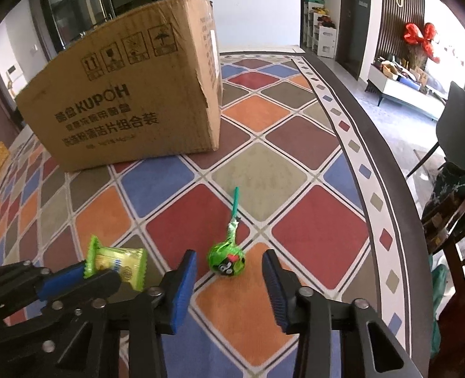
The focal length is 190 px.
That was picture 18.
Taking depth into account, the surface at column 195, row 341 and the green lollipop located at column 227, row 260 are 64mm apart.
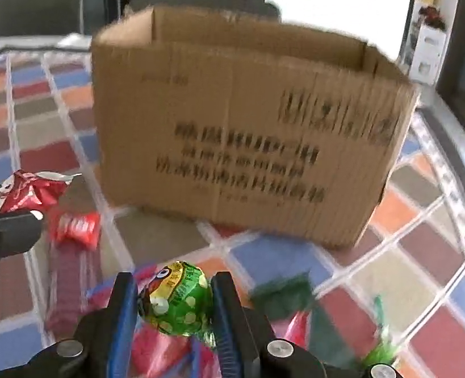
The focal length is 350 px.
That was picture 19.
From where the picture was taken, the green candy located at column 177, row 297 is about 103mm away.
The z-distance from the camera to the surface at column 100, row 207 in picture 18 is 170mm.
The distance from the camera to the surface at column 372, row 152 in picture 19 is 227mm.
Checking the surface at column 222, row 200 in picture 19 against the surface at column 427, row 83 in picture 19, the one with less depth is the surface at column 222, row 200 in picture 19.
